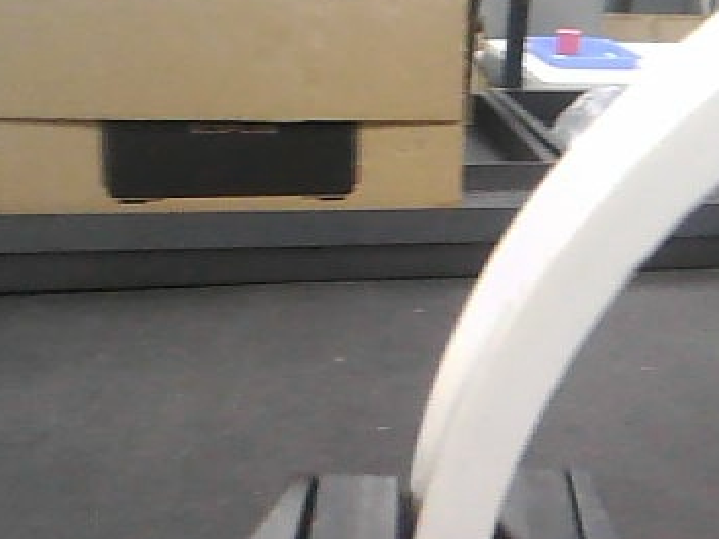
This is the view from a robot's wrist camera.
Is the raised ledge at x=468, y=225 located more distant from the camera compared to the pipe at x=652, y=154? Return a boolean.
True
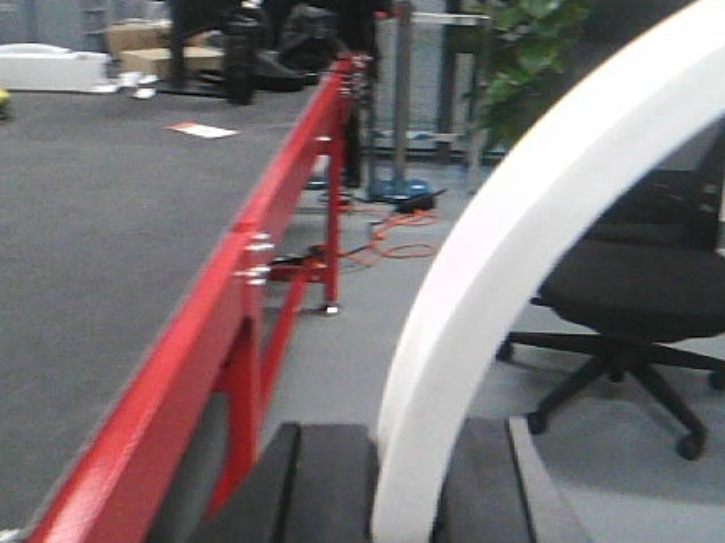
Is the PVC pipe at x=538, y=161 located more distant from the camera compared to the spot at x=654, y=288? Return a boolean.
False
